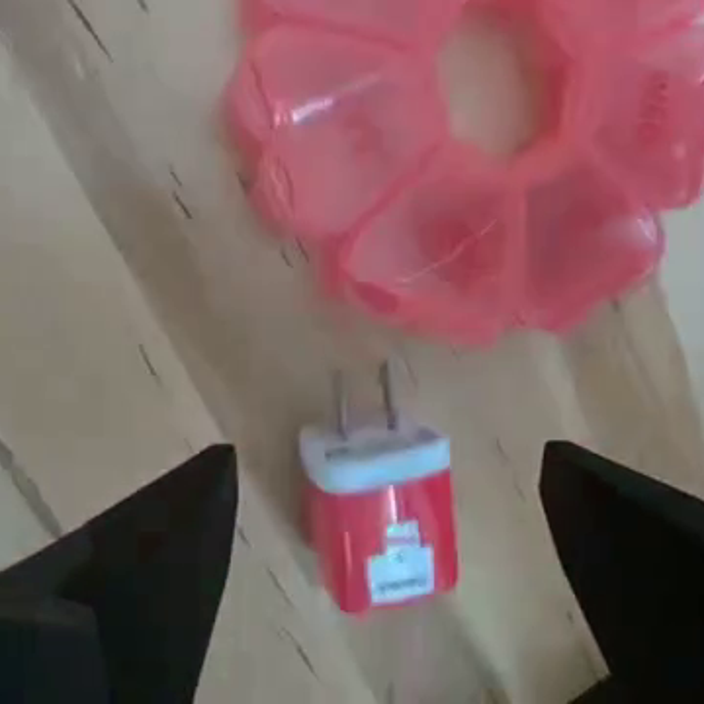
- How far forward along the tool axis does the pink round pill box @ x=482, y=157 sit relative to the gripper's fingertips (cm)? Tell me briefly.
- Approx. 5.7 centimeters.
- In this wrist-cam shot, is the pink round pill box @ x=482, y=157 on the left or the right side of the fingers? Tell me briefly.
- The pink round pill box @ x=482, y=157? right.
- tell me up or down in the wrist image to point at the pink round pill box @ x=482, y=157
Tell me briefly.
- Needs to go up.
